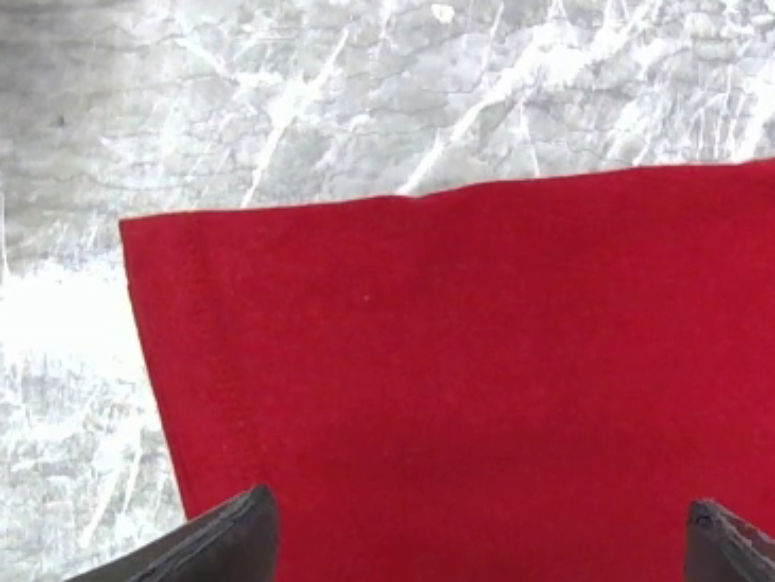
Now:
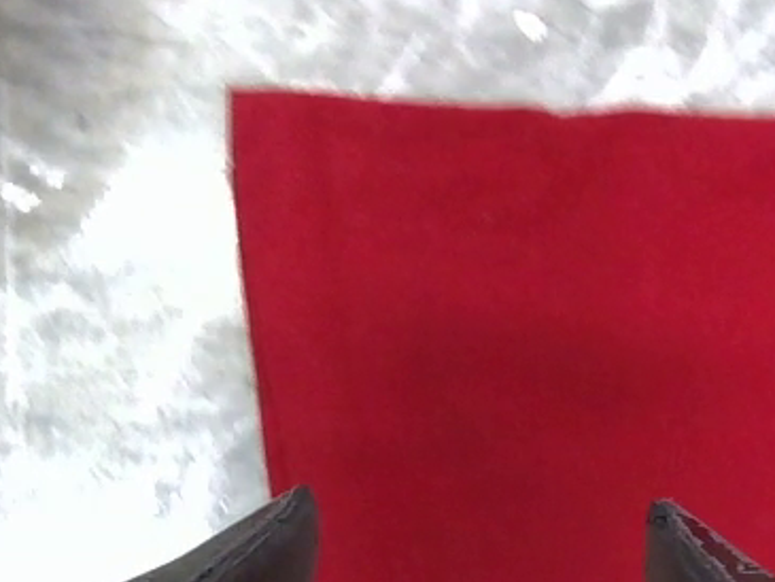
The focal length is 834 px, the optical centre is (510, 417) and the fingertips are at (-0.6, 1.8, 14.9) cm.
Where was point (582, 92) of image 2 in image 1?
[495, 66]
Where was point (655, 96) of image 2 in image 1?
[560, 66]
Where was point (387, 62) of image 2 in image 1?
[322, 53]
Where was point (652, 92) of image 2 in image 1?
[558, 62]
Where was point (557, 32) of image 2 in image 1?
[468, 17]
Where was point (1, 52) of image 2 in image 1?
out of view
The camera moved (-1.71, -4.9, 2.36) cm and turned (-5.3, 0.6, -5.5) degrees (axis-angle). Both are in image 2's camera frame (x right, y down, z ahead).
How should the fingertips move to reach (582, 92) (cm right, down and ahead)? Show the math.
Match in image 1: (495, 66)
Lens distortion: small
Corrected for the turn = (495, 66) rotated by (5.3, -0.6, 5.5) degrees = (524, -29)
Disparity in y = -29 - 92 = -121 px
Pixels from centre = -29 - 417 = -446 px
Depth = (focal length * move down - pixels from centre * move ahead) / disparity = (834 * (-4.9) - (-446) * 2.36) / (-121) = (-4086.6 - (-1052.56)) / (-121) = -3034.04 / (-121) = 25.1 cm
Right of the camera = (x - centre x) * depth / focal length = (582 - 510) * 25.1 / 834 = 2.2 cm
Down from the camera = (y - centre y) * depth / focal length = (92 - 417) * 25.1 / 834 = -9.8 cm
Offset = (right, down, depth) - fingertips = (2.2, -9.8, 25.1) - (-0.6, 1.8, 14.9) = (2.8, -11.6, 10.2) cm
Would the fingertips close on that exact spot? no
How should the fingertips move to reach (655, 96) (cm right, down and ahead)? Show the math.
Match in image 1: (560, 66)
Lens distortion: small
Corrected for the turn = (560, 66) rotated by (5.3, -0.6, 5.5) degrees = (592, -22)
Disparity in y = -22 - 96 = -118 px
Pixels from centre = -22 - 417 = -439 px
Depth = (focal length * move down - pixels from centre * move ahead) / disparity = (834 * (-4.9) - (-439) * 2.36) / (-118) = (-4086.6 - (-1036.04)) / (-118) = -3050.56 / (-118) = 25.9 cm
Right of the camera = (x - centre x) * depth / focal length = (655 - 510) * 25.9 / 834 = 4.5 cm
Down from the camera = (y - centre y) * depth / focal length = (96 - 417) * 25.9 / 834 = -10.0 cm
Offset = (right, down, depth) - fingertips = (4.5, -10.0, 25.9) - (-0.6, 1.8, 14.9) = (5.1, -11.8, 11.0) cm
Would the fingertips close on that exact spot? no
